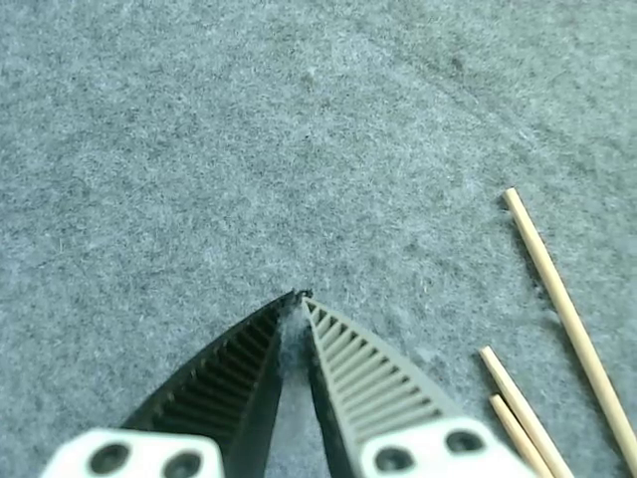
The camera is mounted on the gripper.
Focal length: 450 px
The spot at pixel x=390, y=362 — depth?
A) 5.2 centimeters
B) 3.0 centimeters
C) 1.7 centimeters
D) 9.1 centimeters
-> D
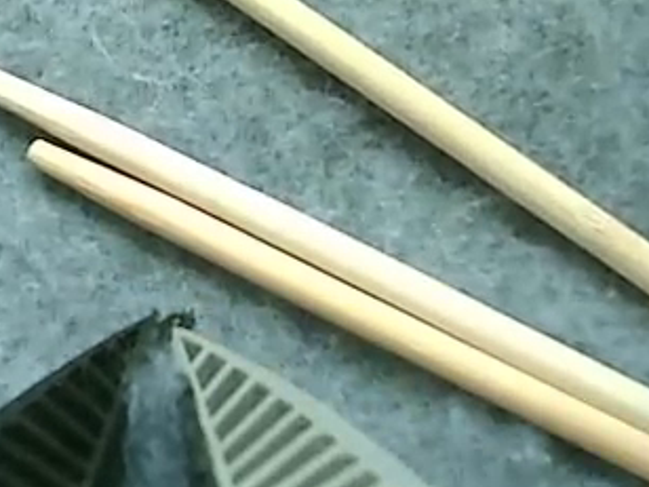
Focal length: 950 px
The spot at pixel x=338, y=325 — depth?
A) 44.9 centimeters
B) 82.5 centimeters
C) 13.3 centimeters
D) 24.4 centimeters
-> C
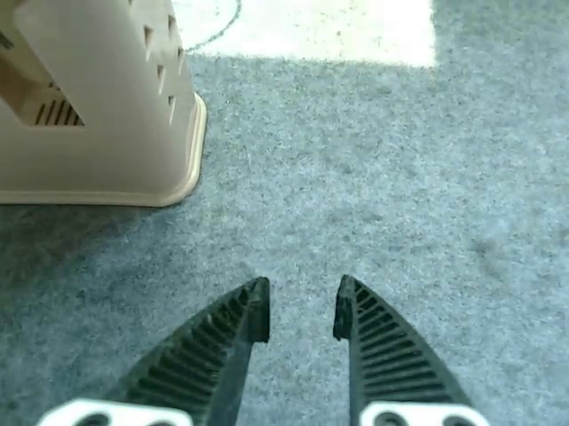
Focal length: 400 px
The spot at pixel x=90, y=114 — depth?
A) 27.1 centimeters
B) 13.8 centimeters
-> B
